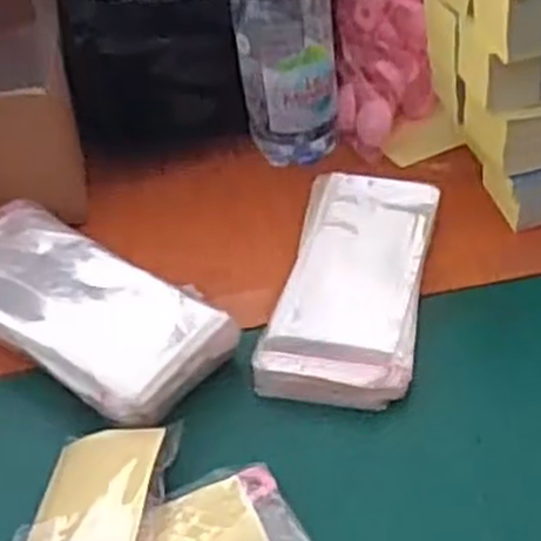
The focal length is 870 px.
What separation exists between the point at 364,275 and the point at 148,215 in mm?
179

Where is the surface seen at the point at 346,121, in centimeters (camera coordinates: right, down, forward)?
(5.9, -11.1, 66.8)

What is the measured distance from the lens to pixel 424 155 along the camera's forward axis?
0.662 m

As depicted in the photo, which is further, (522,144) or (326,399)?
(522,144)

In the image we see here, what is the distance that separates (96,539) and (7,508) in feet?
0.319

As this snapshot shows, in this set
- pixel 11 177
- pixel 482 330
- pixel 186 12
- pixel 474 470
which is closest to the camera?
pixel 474 470

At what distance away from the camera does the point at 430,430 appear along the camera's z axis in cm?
48.9

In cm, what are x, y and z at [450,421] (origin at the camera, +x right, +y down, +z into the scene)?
(10.4, 8.7, 49.1)

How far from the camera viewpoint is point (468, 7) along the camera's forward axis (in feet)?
1.888

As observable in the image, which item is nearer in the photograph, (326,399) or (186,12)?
(326,399)

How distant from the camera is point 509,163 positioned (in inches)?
22.39

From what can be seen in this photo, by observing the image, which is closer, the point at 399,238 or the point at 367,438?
the point at 367,438

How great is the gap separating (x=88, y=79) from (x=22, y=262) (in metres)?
0.179

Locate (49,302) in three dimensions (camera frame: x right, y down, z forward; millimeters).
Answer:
(-124, 19, 520)

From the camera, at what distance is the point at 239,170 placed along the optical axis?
26.44 inches

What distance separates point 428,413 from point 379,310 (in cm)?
6.9

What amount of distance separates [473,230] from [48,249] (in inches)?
10.82

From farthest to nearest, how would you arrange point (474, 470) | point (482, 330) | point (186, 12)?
point (186, 12) → point (482, 330) → point (474, 470)

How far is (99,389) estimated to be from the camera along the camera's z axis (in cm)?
47.1

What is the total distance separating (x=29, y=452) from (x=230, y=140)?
294 millimetres

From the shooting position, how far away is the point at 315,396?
490 millimetres

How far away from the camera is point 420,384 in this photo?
508 mm

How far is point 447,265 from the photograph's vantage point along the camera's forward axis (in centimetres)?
56.5
